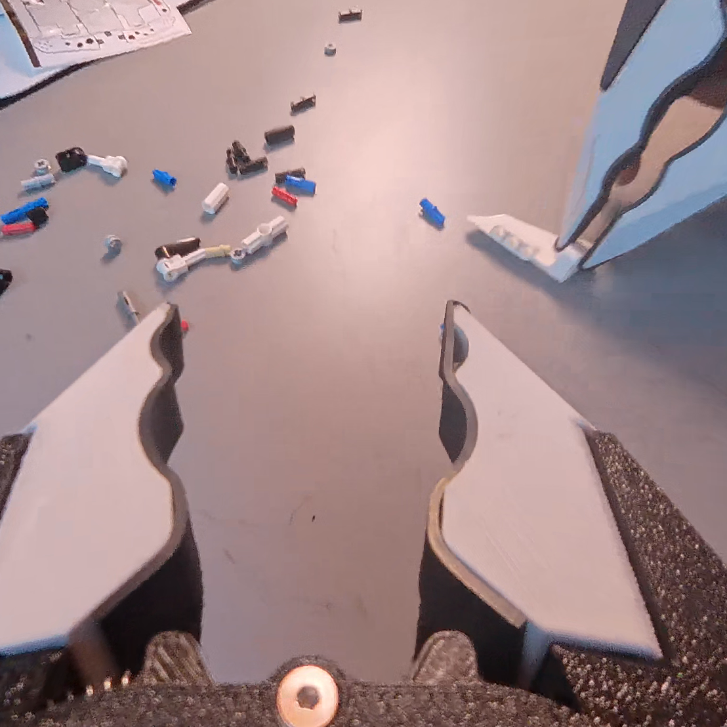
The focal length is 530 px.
farther from camera: the spot at (79, 16) than the spot at (598, 120)?
=> Yes.
Find the depth of the spot at (229, 531).
=> Approximately 183 mm.
How far does the spot at (407, 668) lie from the point of view of this shot?
=> Approximately 165 mm.
Camera-to-spot at (689, 407) range?
=> Approximately 218 mm.
How far would I have to move to get from the spot at (689, 407) to the spot at (407, 668) in a straight line?
=> Approximately 147 mm.
